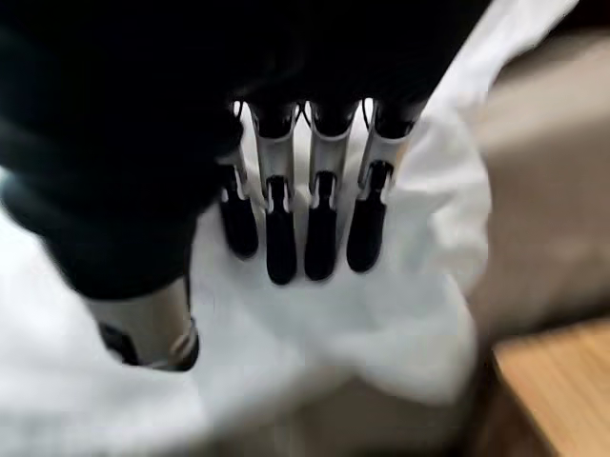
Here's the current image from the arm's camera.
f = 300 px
The spot at (367, 181) sits 14.3 centimeters from the camera.
The camera is separated from the spot at (457, 22) by 6.2 centimeters.
The distance between the lens and the spot at (180, 273) is 8.1 centimeters.
Measured from the camera, the spot at (400, 208) is 16.4 centimeters away.
Looking through the camera, the spot at (297, 228) is about 15.5 centimeters away.
The camera is separated from the spot at (158, 275) by 7.6 centimeters.
Measured from the camera, the spot at (253, 259) is 16.1 centimeters away.
Measured in 3D, the distance from the spot at (457, 22) to the spot at (253, 259) is 12.5 centimeters.
